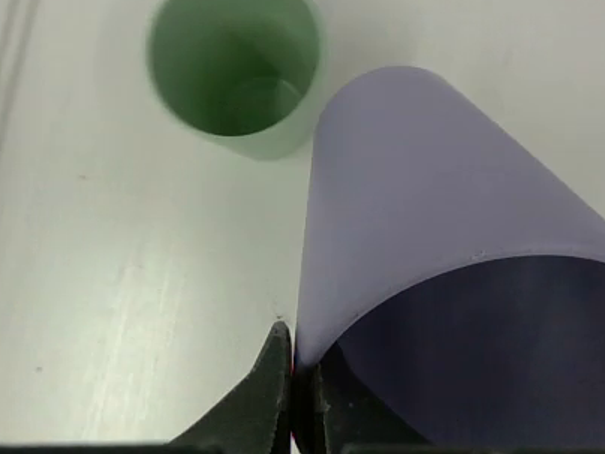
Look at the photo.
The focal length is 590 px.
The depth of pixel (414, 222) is 4.6 in.
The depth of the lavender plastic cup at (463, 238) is 4.2 in.
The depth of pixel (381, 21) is 16.0 in.
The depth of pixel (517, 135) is 15.6 in.
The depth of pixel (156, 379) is 15.7 in.
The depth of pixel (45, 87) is 16.4 in.
